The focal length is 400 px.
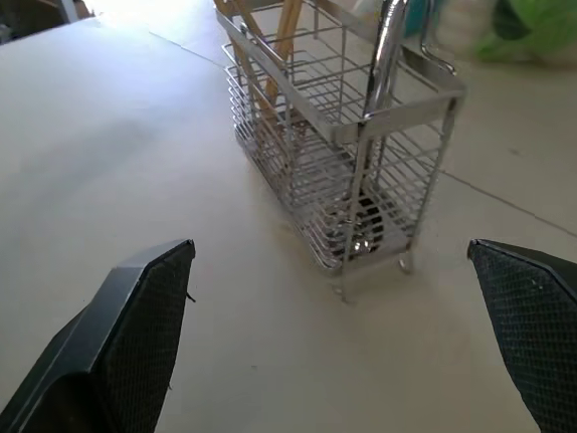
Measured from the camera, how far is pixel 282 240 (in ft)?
1.042

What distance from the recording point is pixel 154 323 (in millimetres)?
73

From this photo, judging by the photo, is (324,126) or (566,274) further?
(324,126)

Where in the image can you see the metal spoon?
[386, 49]

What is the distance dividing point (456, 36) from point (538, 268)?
1.674 ft

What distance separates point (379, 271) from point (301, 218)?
0.253 feet

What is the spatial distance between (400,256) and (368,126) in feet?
0.444

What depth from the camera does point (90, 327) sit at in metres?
0.061

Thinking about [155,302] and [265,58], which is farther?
[265,58]

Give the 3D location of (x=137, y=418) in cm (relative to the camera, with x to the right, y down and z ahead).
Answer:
(-2.5, 3.4, 6.4)

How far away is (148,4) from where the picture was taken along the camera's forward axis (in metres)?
0.721

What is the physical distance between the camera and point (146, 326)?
0.069 metres

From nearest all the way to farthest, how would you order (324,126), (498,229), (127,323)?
1. (127,323)
2. (324,126)
3. (498,229)

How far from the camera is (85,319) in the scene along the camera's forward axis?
0.063 meters

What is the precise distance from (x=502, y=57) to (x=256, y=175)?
0.365m

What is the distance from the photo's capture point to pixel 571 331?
0.219 ft

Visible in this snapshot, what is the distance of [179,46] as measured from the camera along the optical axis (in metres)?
0.603

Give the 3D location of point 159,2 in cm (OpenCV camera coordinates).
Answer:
(-24.1, -40.0, 72.9)
